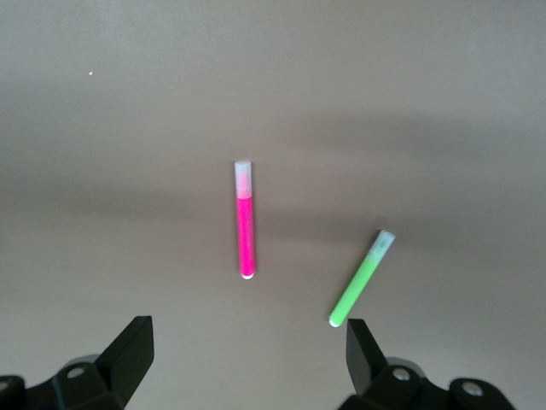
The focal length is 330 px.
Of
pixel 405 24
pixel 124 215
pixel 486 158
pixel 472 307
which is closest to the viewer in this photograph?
pixel 405 24

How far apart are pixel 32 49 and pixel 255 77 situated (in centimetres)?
20.2

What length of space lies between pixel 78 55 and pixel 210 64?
120 millimetres

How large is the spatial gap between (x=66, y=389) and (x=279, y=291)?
301mm

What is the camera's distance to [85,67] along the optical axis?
299 millimetres

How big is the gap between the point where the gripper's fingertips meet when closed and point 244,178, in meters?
0.186

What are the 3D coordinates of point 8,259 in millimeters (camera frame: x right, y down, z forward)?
(-311, 62, 381)

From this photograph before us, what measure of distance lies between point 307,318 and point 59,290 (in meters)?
0.303

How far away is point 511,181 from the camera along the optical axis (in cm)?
32.8

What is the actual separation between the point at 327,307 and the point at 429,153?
0.206 meters

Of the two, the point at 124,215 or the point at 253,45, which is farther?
the point at 124,215

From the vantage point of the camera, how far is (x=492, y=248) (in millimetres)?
357

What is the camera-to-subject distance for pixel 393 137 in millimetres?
315

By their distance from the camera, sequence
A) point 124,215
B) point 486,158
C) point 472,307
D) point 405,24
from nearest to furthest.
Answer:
point 405,24 < point 486,158 < point 124,215 < point 472,307

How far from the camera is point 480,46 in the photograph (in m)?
0.284

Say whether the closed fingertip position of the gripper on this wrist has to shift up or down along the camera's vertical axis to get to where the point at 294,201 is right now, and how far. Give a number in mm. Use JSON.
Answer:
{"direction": "up", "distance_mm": 65}

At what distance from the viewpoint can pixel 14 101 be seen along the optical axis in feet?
1.026

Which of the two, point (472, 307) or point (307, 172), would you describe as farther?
point (472, 307)

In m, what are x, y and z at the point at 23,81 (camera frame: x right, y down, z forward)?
(-0.235, -0.117, 0.306)

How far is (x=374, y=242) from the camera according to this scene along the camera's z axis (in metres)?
0.356

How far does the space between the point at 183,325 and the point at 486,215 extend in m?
0.369

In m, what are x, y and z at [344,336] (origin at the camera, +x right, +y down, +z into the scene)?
(0.086, 0.162, 0.409)

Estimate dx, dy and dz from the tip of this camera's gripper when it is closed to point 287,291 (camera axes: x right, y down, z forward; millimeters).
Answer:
(26, 40, 223)

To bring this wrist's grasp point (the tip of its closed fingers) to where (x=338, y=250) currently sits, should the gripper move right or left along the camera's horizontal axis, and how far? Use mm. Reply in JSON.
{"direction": "right", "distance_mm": 80}

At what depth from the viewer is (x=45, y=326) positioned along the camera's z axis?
419 mm

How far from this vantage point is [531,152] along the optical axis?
31.7 centimetres
